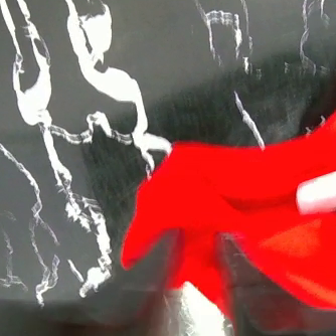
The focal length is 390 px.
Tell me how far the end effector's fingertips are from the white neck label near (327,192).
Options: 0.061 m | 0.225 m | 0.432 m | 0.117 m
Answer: 0.061 m
